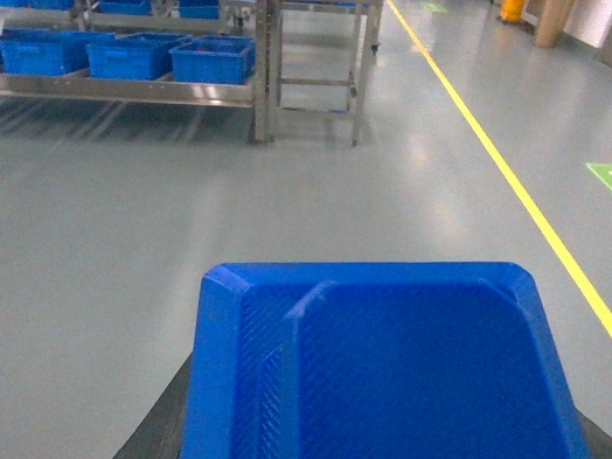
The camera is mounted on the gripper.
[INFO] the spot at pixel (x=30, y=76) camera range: 224 cm.
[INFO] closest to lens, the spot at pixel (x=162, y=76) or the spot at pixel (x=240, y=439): The spot at pixel (x=240, y=439).
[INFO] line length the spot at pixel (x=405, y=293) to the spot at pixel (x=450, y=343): 1 cm.
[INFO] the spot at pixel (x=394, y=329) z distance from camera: 6 cm.
